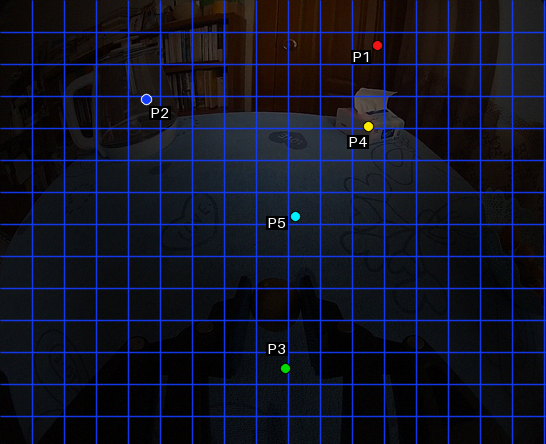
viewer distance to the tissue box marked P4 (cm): 36.8
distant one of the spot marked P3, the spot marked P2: spot marked P2
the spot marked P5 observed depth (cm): 24.1
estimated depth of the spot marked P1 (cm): 91.5
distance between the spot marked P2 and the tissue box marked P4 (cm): 38.1
